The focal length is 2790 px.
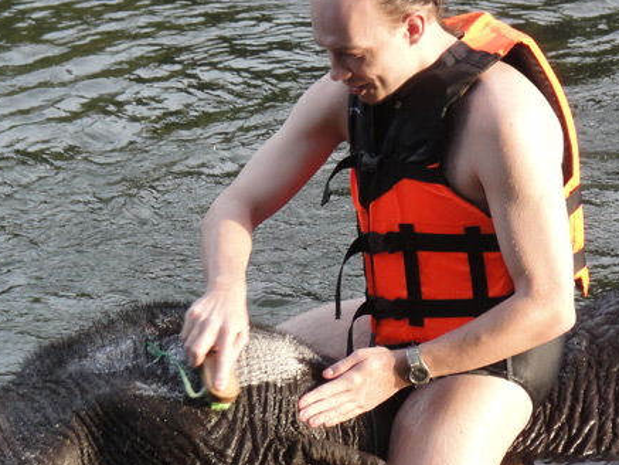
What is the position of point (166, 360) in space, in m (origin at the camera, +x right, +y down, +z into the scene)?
(-0.45, 0.40, 8.77)

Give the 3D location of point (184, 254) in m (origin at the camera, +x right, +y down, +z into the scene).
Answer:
(-0.63, 0.11, 14.18)

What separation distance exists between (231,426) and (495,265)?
1023 millimetres

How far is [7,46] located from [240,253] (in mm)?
10243

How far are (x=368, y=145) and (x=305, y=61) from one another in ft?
31.7

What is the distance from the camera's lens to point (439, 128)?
892 centimetres

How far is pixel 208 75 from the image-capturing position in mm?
18626

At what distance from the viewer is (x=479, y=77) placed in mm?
8870

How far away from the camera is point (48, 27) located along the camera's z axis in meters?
20.2

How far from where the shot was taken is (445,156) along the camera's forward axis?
9.06 m

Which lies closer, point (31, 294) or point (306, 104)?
point (306, 104)

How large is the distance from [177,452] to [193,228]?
6.04m

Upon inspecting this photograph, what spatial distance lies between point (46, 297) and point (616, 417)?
13.2ft

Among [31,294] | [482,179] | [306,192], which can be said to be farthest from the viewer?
[306,192]

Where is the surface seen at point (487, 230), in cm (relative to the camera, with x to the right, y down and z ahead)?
(58, -1, 904)

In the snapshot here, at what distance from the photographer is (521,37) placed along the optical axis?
30.4 ft

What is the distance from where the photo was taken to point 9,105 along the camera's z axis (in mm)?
17874

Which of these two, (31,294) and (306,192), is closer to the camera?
(31,294)

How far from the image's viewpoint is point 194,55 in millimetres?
19193

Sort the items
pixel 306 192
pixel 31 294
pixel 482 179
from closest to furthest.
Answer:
pixel 482 179 → pixel 31 294 → pixel 306 192

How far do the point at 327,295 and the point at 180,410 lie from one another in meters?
4.51

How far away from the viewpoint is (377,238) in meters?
9.46

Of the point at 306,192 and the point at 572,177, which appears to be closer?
the point at 572,177
